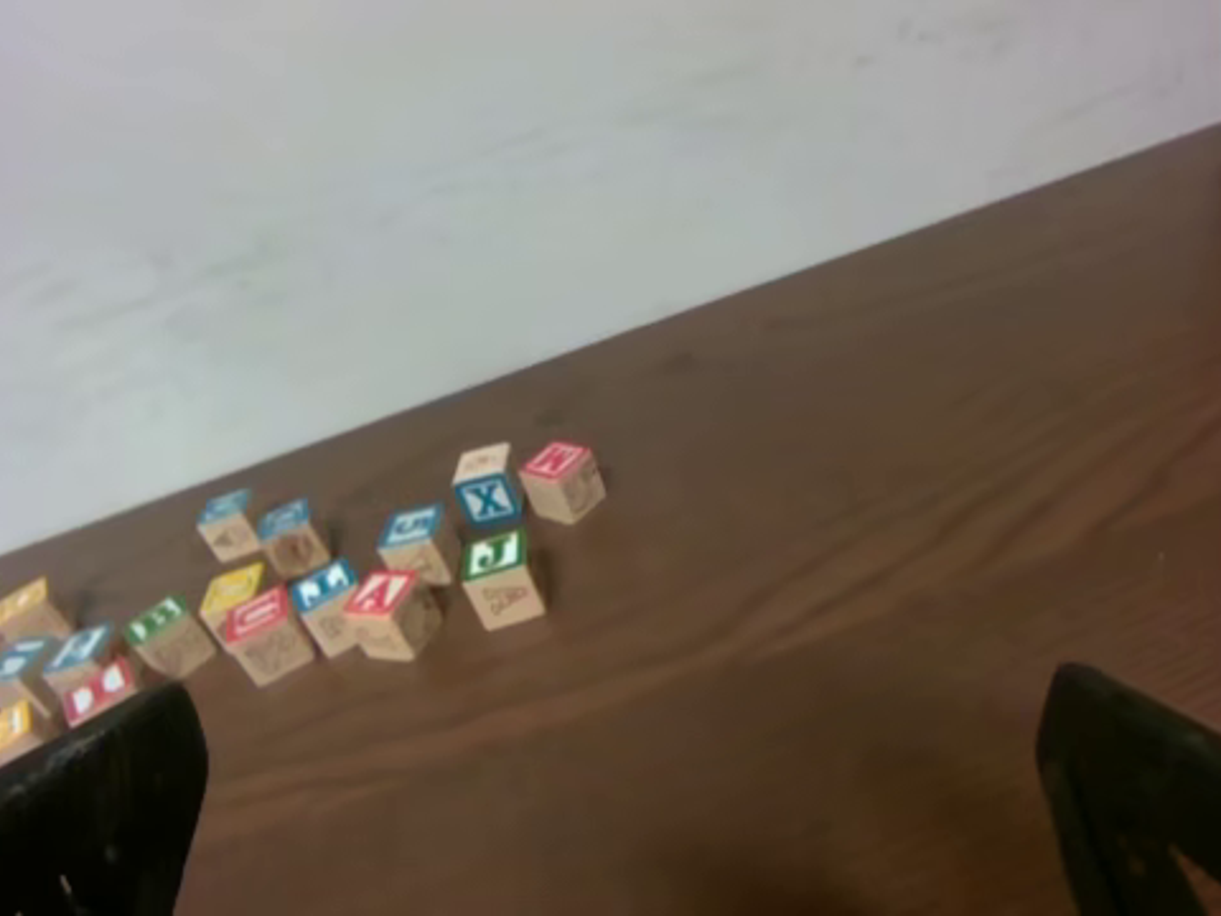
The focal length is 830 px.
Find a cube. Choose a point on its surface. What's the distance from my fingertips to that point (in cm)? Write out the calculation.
Where the fingertips would meet: pixel (603, 757), depth: about 9.5 cm
Cube: pixel (321, 594), depth: about 39.5 cm
Forward = object depth - fingertip depth = 39.5 - 9.5 = 30.0 cm
Right of the fingertips: about -13.6 cm
Down from the fingertips: about 3.2 cm
Total distance = sqrt(forward^2 + right^2 + down^2) = sqrt(30.0^2 + (-13.6)^2 + 3.2^2) = 33.1 cm
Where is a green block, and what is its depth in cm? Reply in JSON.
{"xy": [497, 555], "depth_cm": 37.7}
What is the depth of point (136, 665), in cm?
43.8
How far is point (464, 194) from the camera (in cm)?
56.4
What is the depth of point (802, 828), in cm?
25.7
